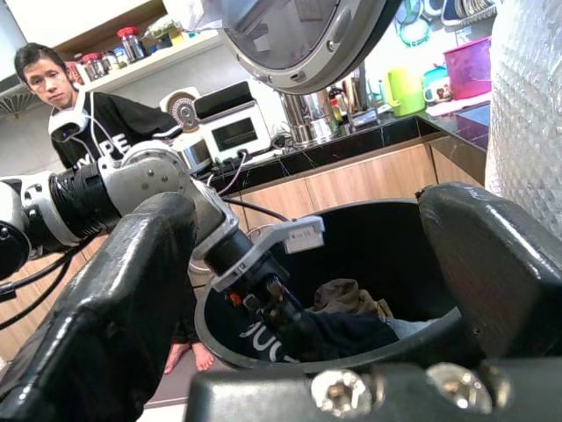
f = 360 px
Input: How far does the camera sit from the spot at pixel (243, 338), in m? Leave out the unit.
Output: 0.36
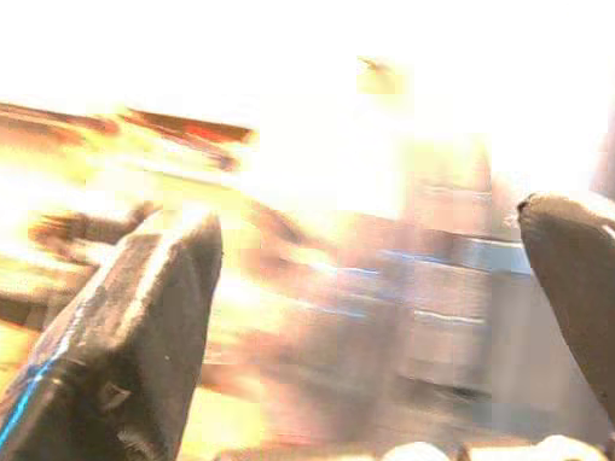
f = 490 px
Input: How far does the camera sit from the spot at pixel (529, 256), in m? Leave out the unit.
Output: 0.10
